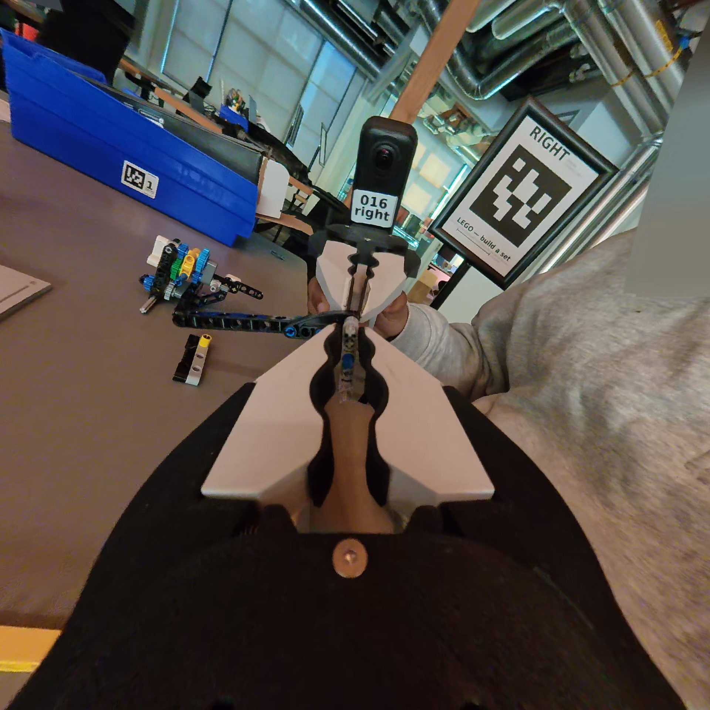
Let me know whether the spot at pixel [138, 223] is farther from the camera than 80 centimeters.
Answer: No
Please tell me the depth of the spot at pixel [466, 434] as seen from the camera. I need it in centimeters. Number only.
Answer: 7.8
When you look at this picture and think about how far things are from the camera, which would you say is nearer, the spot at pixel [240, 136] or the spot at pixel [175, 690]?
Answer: spot at pixel [175, 690]
